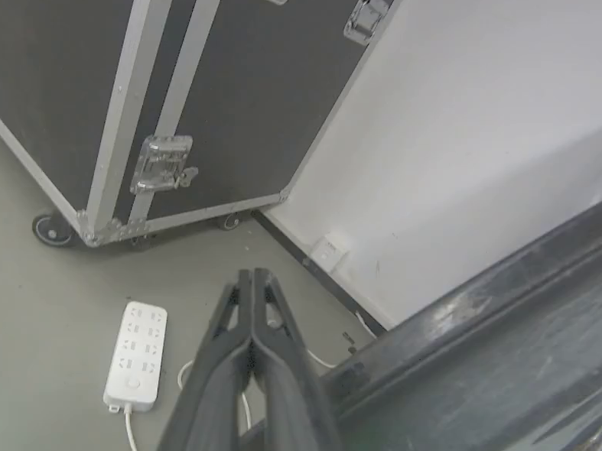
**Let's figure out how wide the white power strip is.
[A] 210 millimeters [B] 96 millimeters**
[B] 96 millimeters

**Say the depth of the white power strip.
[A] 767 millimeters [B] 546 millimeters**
[A] 767 millimeters

